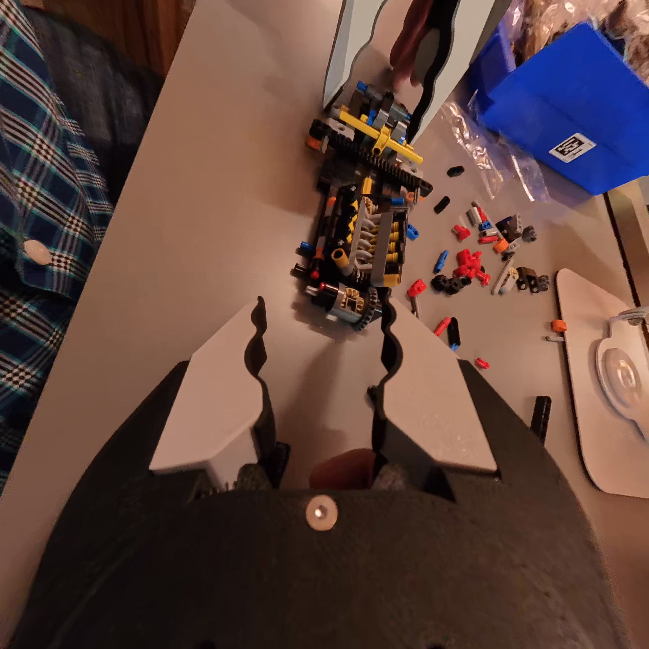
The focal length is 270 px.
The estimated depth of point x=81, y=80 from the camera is 22.2 cm.
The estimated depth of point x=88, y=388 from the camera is 11.5 cm.
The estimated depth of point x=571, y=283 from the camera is 31.0 cm.
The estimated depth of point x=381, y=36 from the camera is 28.1 cm.
